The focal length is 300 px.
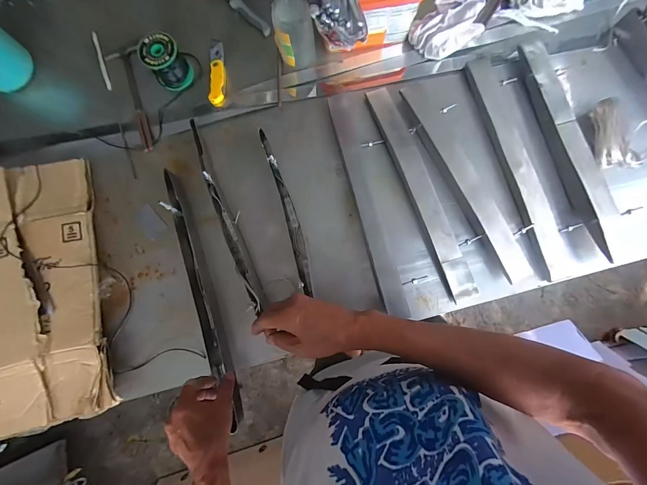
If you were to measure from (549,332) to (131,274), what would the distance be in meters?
1.488

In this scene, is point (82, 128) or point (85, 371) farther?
point (82, 128)

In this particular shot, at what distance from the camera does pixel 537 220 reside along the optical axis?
52.1 cm

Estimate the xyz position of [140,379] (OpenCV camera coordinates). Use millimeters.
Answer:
(-333, 250, 539)

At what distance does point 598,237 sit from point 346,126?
18.92 inches

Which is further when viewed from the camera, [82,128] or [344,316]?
[82,128]

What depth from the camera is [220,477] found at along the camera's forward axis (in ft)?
1.207

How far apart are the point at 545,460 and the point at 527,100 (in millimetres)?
595

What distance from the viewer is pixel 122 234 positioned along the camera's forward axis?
566mm

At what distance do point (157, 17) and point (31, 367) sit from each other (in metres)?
0.707

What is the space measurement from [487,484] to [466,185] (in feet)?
1.421

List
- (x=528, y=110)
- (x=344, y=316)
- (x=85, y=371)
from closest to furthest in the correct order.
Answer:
(x=344, y=316) → (x=85, y=371) → (x=528, y=110)

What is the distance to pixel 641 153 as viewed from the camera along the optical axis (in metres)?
0.544

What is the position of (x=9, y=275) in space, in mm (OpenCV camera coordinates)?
(-581, 62, 549)

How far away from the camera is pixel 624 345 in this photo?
1.196 meters

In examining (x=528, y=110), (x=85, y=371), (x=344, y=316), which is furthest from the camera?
(x=528, y=110)

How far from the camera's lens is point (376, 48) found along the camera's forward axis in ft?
1.943

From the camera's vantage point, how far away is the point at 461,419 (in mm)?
254

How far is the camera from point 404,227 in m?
0.569

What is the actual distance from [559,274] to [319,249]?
43.1 cm

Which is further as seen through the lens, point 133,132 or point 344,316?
point 133,132

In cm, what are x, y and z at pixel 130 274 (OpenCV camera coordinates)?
(-36.3, 6.1, 55.8)

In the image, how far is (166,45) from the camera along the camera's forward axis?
1.726ft
